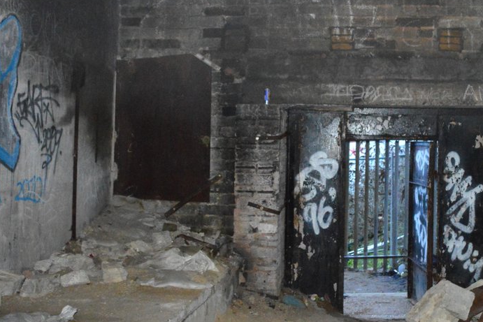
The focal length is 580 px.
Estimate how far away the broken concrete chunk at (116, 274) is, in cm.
476.6
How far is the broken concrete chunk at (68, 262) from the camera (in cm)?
495.3
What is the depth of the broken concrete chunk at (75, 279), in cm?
457.0
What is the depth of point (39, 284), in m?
4.254
